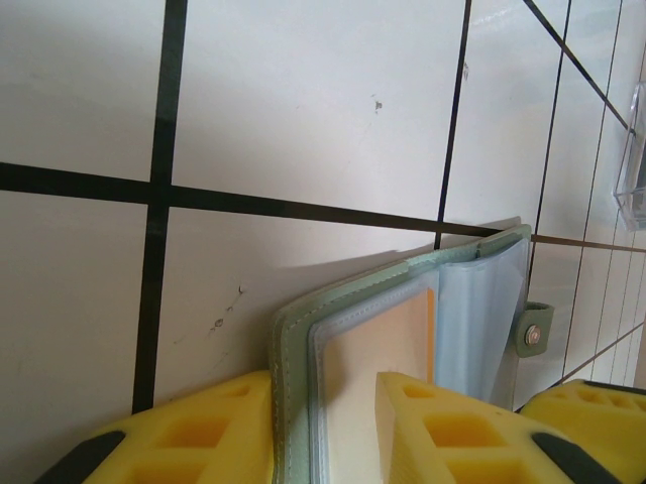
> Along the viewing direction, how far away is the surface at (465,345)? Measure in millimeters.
Approx. 147 millimeters.
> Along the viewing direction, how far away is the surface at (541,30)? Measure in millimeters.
Approx. 183 millimeters.
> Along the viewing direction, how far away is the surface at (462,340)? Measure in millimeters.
Approx. 146 millimeters.
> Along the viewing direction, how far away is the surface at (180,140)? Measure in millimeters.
Approx. 74 millimeters.
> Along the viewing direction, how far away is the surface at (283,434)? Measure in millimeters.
Approx. 89 millimeters.
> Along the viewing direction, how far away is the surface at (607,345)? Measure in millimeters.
Approx. 389 millimeters.
